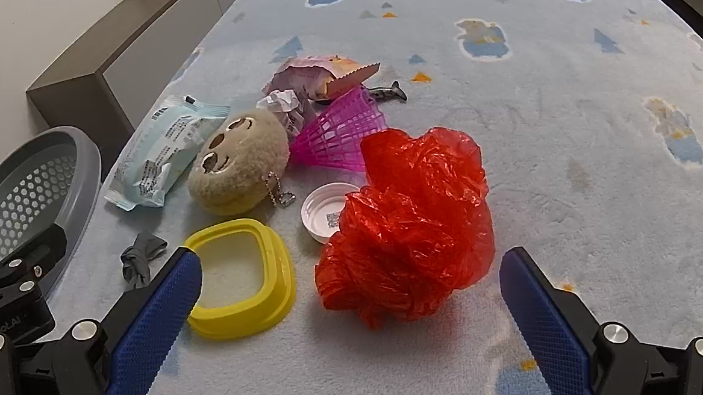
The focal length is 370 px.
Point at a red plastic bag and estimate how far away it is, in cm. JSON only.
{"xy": [414, 237], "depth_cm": 14.8}
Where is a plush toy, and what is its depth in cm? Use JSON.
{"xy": [240, 164], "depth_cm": 21.1}
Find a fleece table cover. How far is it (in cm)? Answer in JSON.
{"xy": [638, 172], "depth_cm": 20.8}
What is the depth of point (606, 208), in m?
0.196
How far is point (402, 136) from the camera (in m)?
0.173
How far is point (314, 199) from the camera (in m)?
0.228
